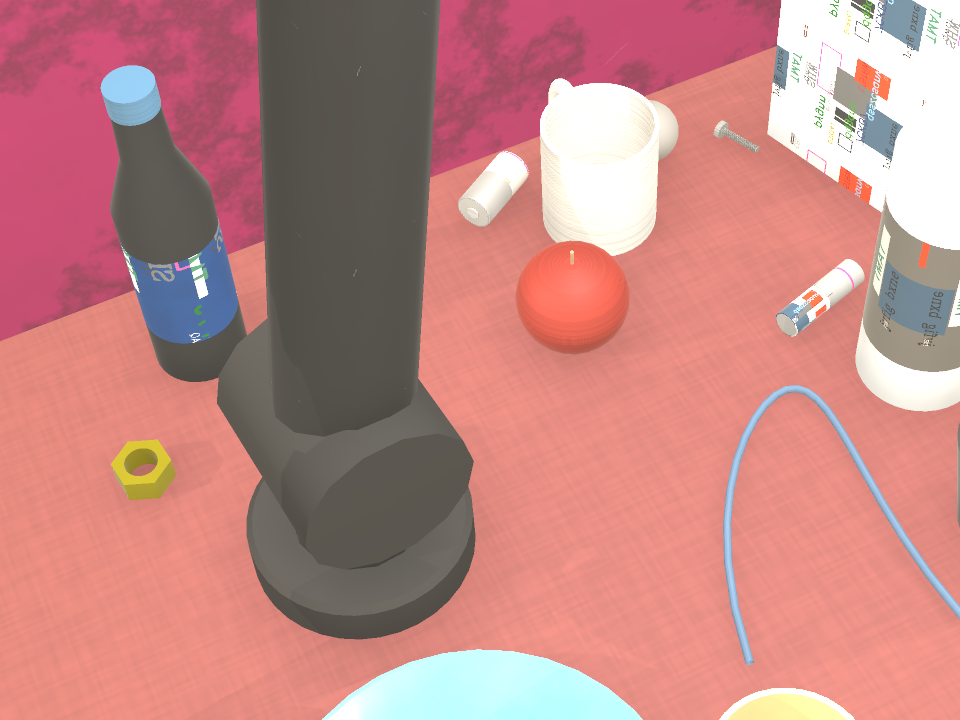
The direct distance between the battery near <493, 189> and the bolt near <724, 130> works out to 174 mm.
Of the bottle near <170, 235> and the bolt near <724, 130>, the one nearer the lens is the bottle.
The nearer to the camera, of pixel <308, 161> and the battery near <493, 189>, is pixel <308, 161>.
Judging by eye, pixel <135, 212> is 1019 mm from the camera.
The straight-line distance between pixel <308, 161> and the bottle near <170, 235> is 277 mm.
In camera coordinates, pixel <110, 291> has a depth of 1407 mm.
Seen from the camera, of pixel <338, 71> and pixel <6, 68> the further one is pixel <6, 68>.
